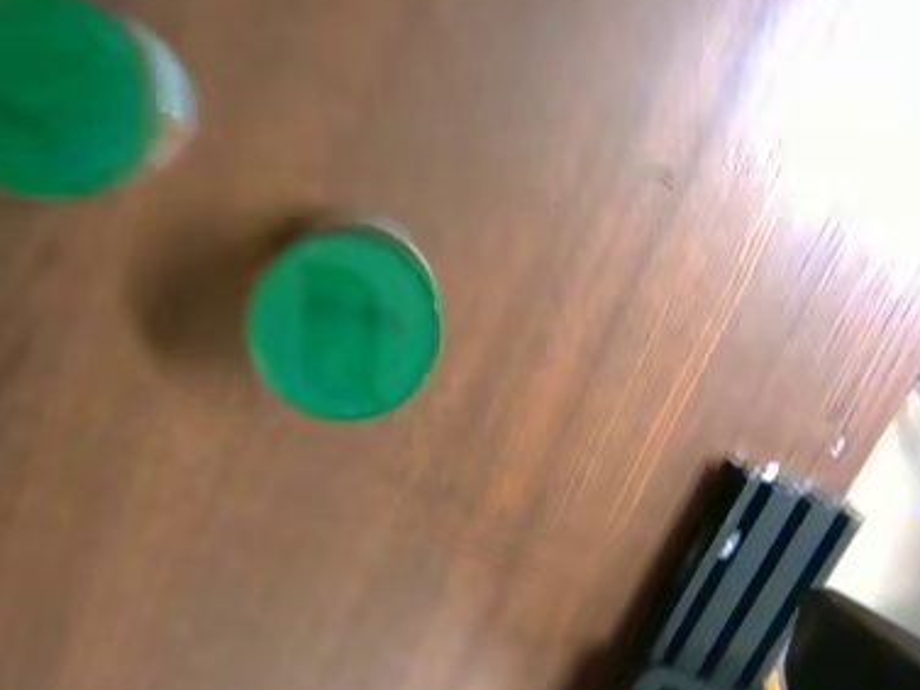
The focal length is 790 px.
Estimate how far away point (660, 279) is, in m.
0.35
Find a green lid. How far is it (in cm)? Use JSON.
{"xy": [345, 303], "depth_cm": 26.6}
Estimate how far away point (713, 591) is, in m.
0.37
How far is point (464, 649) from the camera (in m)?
0.40
